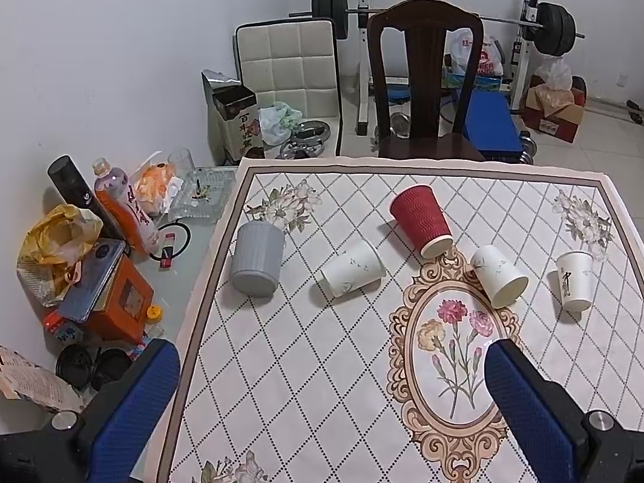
<question>To touch the white paper cup at (x=358, y=266) and then the grey cup at (x=258, y=255), should the gripper travel to the right or left?</question>
<answer>Left.</answer>
<question>From the camera's view, the grey cup at (x=258, y=255) is not on which side of the red ribbed cup at (x=416, y=208): right or left?</question>
<answer>Right.</answer>
